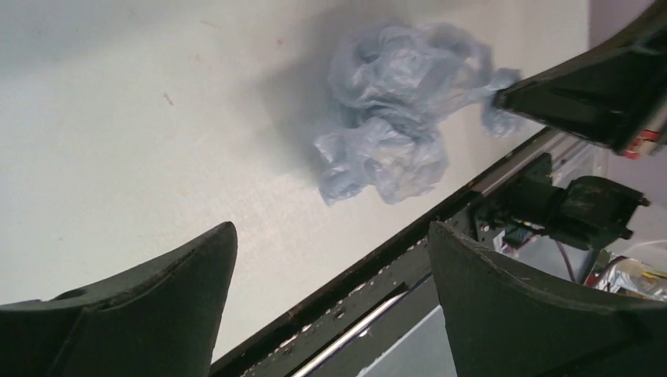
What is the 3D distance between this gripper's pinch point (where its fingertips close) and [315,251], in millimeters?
219

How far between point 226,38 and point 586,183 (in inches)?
17.81

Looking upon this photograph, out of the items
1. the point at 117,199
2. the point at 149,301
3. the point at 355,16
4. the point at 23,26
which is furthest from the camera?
the point at 355,16

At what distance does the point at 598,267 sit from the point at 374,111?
82.5cm

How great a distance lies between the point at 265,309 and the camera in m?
0.346

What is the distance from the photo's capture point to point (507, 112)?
0.257 metres

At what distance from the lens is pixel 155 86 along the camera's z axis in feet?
0.821

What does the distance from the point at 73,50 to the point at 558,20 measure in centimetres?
59.4

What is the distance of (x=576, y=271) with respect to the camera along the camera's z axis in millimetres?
733

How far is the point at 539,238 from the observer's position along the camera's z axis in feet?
1.987

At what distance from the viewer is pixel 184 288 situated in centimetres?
9.8

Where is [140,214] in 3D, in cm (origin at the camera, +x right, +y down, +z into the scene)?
(-15.4, 1.9, 26.5)

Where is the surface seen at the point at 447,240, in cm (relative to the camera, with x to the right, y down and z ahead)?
(4.2, 1.9, 12.4)

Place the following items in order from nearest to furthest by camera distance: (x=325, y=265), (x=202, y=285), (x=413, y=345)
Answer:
(x=202, y=285)
(x=325, y=265)
(x=413, y=345)

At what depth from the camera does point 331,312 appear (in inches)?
15.40

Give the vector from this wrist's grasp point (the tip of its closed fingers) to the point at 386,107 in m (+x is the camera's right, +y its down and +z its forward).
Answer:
(0.042, -0.083, 0.118)

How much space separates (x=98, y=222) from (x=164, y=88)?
113 mm

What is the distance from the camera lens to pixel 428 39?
25.9 centimetres

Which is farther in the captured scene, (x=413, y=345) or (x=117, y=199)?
(x=413, y=345)

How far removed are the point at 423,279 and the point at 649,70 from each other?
33.0 centimetres

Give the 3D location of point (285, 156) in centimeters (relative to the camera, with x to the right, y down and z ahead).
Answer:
(-4.6, -3.1, 31.9)

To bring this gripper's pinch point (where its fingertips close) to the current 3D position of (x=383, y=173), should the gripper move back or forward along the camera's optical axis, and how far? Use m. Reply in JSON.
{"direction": "forward", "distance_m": 0.118}

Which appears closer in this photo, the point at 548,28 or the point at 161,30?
the point at 161,30

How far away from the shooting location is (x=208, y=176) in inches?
11.25

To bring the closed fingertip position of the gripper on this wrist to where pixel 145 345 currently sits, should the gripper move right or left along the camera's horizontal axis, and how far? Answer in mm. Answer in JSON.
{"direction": "left", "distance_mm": 43}

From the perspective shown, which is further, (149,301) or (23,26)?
(23,26)
